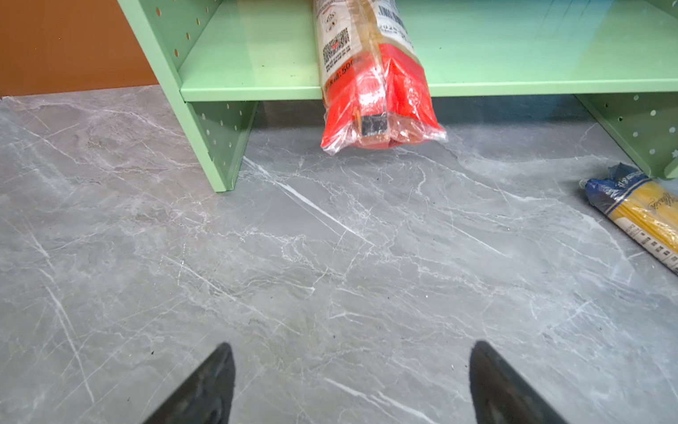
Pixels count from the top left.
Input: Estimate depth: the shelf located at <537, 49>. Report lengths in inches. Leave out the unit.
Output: 10.1
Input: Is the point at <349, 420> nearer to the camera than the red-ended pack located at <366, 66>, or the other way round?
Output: red-ended pack located at <366, 66>
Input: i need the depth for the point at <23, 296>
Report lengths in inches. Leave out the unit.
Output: 11.0
